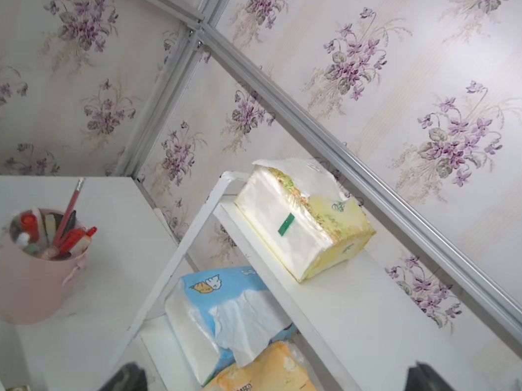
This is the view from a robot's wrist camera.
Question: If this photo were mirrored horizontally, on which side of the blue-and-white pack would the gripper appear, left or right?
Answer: Left.

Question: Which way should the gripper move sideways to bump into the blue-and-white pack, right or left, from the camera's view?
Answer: Left.

